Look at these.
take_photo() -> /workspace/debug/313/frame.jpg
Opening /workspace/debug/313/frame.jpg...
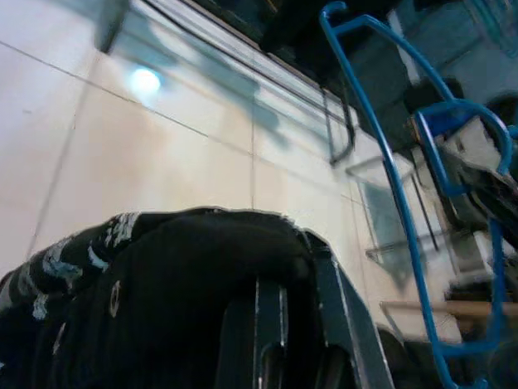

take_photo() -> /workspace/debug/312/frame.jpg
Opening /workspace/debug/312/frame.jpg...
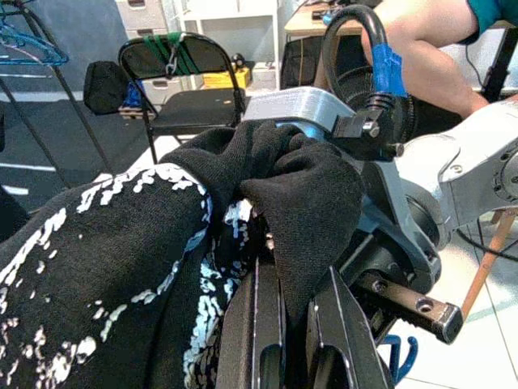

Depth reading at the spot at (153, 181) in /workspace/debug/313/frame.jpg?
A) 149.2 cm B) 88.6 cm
B) 88.6 cm
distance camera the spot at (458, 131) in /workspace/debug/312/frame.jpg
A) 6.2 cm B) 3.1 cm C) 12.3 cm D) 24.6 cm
D) 24.6 cm
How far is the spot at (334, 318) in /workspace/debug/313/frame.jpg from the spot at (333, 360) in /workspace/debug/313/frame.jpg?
0.8 cm
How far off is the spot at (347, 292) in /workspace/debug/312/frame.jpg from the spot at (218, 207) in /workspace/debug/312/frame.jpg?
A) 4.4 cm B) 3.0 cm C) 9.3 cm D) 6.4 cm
A) 4.4 cm
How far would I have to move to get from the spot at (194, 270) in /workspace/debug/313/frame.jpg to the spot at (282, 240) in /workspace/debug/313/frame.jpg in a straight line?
2.4 cm
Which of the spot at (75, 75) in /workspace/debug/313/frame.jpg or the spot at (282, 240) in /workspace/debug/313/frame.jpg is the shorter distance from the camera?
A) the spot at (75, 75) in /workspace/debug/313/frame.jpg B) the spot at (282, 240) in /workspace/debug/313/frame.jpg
B) the spot at (282, 240) in /workspace/debug/313/frame.jpg
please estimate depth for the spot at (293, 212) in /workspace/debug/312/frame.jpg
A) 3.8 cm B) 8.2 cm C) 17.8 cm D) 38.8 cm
B) 8.2 cm
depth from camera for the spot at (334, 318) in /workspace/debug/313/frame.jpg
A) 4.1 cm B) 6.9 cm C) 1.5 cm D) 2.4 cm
B) 6.9 cm
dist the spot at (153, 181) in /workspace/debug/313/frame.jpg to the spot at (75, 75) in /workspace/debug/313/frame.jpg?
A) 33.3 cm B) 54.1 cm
A) 33.3 cm
